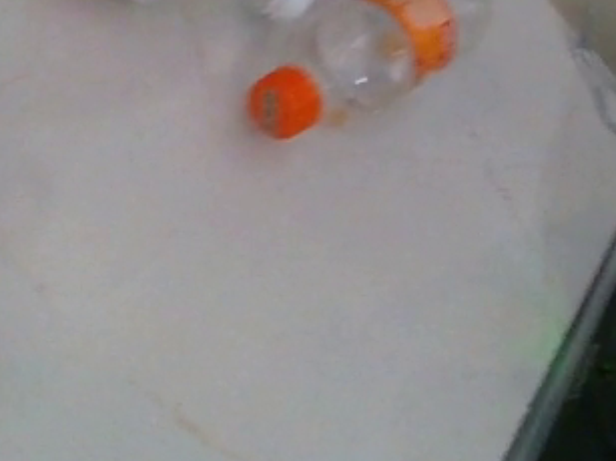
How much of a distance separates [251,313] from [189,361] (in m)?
0.036

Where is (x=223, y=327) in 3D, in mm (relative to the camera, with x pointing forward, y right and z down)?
(323, -34, 38)

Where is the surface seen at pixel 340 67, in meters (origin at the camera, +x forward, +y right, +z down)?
(0.355, 0.015, -0.075)

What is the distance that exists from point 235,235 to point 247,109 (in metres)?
0.066

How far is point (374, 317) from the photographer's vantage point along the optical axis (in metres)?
0.370

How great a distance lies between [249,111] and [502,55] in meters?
0.218

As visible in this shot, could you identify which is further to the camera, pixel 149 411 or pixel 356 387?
pixel 356 387

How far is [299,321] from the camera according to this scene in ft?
1.132

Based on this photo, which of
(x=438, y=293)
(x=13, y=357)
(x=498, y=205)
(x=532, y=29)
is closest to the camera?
(x=13, y=357)

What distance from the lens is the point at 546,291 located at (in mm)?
447

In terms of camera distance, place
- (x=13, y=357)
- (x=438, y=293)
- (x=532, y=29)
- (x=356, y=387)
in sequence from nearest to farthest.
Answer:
1. (x=13, y=357)
2. (x=356, y=387)
3. (x=438, y=293)
4. (x=532, y=29)

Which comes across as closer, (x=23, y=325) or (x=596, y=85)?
(x=23, y=325)

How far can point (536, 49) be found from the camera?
0.538 m

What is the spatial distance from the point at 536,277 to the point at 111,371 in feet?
0.830

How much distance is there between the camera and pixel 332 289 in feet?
1.183

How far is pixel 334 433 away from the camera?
33.5cm

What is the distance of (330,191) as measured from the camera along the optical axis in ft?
1.253

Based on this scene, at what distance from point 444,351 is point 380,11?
6.49 inches

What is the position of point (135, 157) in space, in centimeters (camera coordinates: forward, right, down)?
(32.6, -7.2, -3.1)

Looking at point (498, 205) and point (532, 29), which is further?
point (532, 29)

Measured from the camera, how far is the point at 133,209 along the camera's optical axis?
0.317 meters

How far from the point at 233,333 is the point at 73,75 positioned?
12.6cm

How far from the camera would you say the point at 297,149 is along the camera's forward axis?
1.245 feet
